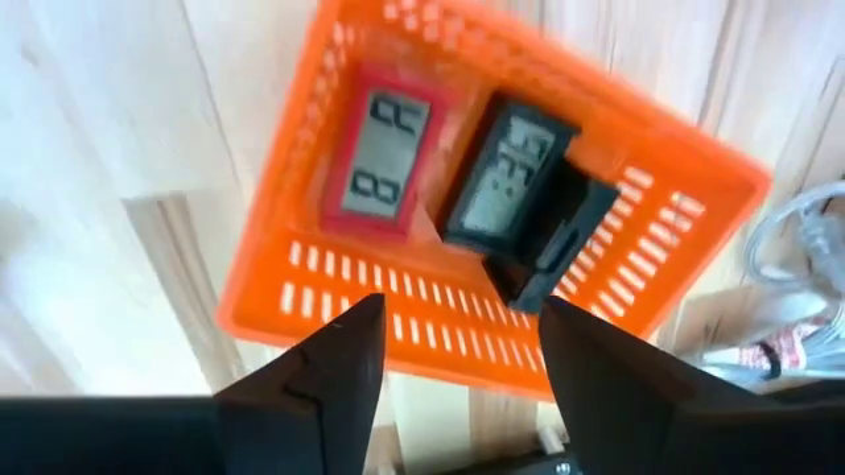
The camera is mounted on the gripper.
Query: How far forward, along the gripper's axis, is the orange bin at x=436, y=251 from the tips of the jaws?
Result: Approximately 83 mm.
